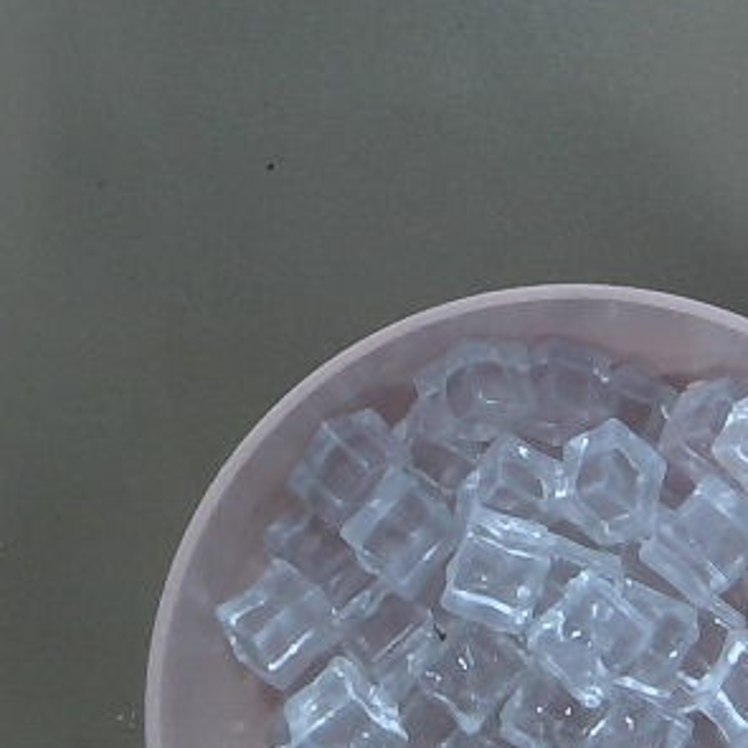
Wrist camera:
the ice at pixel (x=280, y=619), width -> about 2.7 centimeters
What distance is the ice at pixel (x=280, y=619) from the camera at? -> about 30.3 centimeters
